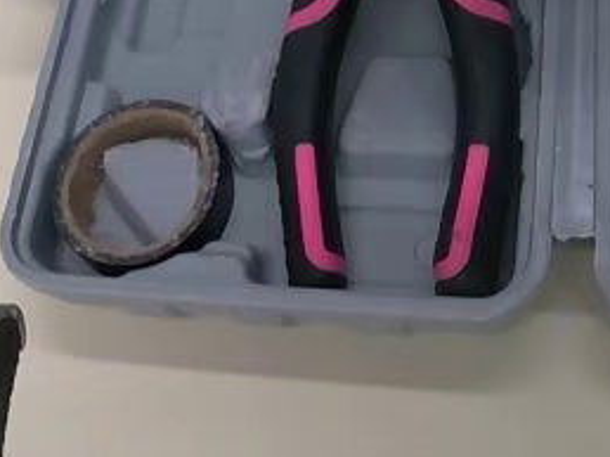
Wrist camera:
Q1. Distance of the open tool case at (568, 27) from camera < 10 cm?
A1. no

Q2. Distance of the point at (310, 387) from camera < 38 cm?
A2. yes

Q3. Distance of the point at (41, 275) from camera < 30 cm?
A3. yes

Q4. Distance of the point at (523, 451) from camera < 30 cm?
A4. yes

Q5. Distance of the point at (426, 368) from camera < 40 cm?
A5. yes

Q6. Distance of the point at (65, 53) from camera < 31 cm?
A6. yes

